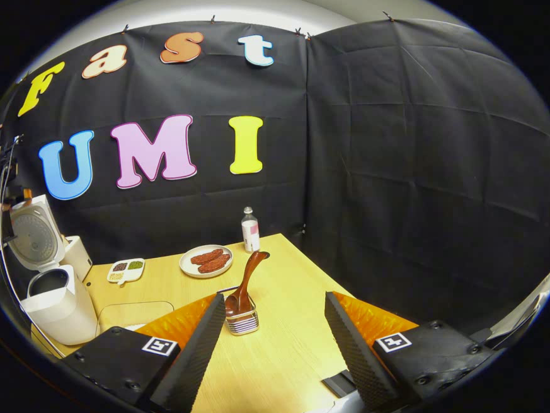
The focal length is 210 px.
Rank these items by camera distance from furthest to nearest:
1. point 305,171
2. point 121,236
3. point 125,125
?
point 305,171 > point 121,236 > point 125,125

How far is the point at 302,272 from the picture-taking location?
60.7cm

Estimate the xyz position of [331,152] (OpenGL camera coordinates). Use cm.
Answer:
(27.5, 29.7, -92.0)

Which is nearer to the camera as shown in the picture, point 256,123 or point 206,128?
point 206,128

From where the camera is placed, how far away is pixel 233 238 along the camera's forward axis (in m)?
0.957

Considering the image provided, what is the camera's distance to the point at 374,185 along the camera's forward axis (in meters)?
0.783

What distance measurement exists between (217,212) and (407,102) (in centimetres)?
98.1

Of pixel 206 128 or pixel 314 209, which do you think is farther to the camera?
pixel 314 209

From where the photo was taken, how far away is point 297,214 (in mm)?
1103

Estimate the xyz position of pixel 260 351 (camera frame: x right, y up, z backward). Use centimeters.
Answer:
(-2.9, -34.8, -32.2)

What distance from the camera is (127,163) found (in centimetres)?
65.1

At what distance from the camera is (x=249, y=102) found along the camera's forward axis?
82.4 cm

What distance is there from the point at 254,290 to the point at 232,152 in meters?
0.645

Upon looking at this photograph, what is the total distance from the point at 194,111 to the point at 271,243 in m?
0.717

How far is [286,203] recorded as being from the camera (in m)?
1.054

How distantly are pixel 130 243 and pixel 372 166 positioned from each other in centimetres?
113.2

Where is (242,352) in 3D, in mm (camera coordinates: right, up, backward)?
(-66, -353, -318)

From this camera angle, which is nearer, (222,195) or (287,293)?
(287,293)

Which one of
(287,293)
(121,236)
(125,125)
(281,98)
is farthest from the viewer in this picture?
(281,98)

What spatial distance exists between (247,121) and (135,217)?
701 mm

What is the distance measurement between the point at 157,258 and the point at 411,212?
3.400 feet

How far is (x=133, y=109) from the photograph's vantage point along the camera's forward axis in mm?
594

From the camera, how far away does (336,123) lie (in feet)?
2.818
